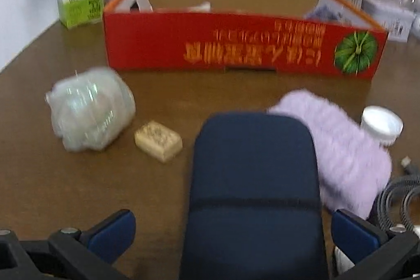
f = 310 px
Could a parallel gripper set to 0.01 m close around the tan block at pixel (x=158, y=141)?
no
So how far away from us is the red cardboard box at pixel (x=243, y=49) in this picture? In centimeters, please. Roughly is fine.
32
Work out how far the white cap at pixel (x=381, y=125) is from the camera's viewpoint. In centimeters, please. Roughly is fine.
25
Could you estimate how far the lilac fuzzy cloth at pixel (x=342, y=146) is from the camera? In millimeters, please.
190
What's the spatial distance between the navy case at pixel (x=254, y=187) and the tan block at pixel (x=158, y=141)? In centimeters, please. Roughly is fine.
9
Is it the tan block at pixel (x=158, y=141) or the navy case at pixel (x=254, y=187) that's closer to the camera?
navy case
